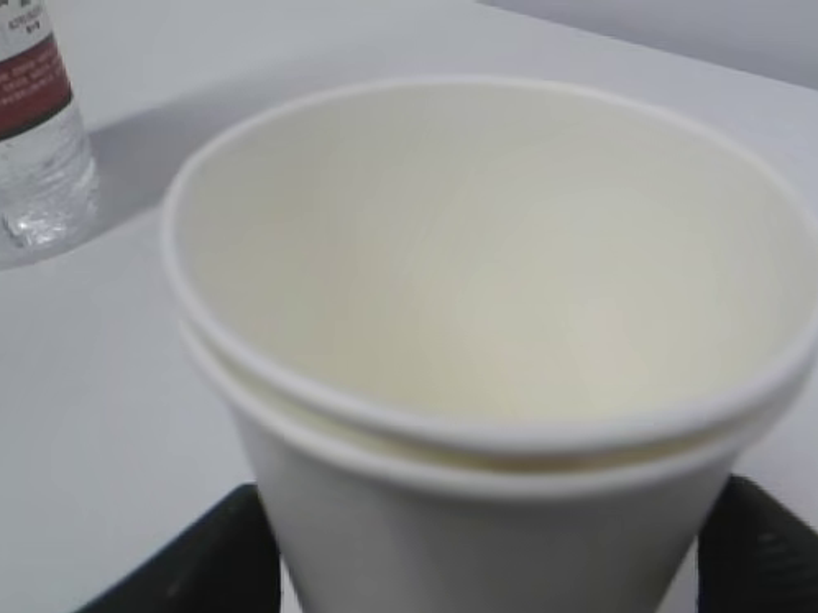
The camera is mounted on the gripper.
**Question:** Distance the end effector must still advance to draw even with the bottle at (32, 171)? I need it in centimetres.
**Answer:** ~13.1 centimetres.

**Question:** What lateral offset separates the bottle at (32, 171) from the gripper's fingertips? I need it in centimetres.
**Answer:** 12.5 centimetres left.

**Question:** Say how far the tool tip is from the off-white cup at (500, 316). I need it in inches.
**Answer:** ~1.5 inches.

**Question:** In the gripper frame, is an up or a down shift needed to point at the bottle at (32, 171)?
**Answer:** Up.

